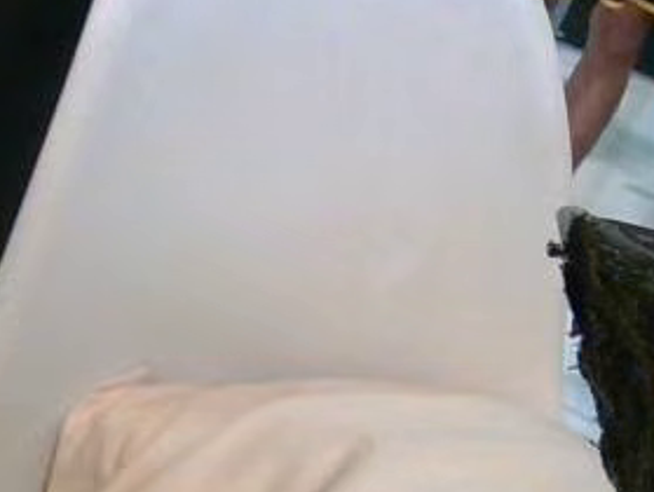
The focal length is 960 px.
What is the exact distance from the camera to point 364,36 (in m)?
0.480

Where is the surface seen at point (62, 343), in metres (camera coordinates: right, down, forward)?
(-0.125, 0.047, 0.448)

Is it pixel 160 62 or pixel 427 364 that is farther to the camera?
pixel 427 364

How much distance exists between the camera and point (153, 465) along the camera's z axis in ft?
1.529

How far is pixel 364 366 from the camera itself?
56.8cm

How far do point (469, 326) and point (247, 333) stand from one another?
0.136 metres

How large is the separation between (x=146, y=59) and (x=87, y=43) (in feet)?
0.099

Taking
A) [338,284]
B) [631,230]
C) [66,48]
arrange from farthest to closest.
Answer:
[338,284] > [66,48] > [631,230]

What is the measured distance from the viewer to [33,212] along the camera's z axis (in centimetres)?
40.6

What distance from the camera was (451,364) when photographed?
1.919 feet

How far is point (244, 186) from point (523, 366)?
0.718 feet

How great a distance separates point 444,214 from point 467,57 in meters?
0.088

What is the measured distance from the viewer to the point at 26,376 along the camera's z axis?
442mm

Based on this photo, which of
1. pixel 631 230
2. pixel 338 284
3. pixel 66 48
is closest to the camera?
pixel 631 230

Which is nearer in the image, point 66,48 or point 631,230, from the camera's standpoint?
point 631,230

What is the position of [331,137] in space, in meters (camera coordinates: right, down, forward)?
(0.002, -0.055, 0.493)

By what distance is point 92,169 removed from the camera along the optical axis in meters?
0.418

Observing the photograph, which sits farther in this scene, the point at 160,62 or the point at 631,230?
the point at 160,62

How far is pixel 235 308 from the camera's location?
50.7 cm

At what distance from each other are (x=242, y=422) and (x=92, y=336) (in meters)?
0.092

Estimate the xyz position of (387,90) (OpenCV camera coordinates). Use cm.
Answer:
(3.1, -8.0, 49.7)

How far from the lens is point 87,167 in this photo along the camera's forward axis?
416 millimetres

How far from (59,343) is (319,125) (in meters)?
0.167
